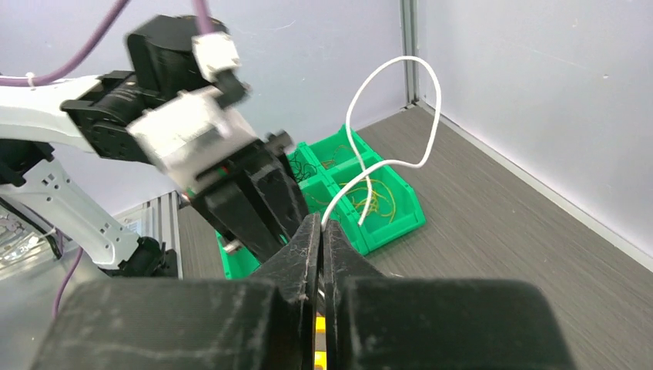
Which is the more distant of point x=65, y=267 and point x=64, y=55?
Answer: Point x=65, y=267.
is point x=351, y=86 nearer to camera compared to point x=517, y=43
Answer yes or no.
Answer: No.
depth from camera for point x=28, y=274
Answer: Roughly 0.788 m.
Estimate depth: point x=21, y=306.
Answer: Roughly 0.721 m.
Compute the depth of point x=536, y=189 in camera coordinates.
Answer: Roughly 0.650 m.
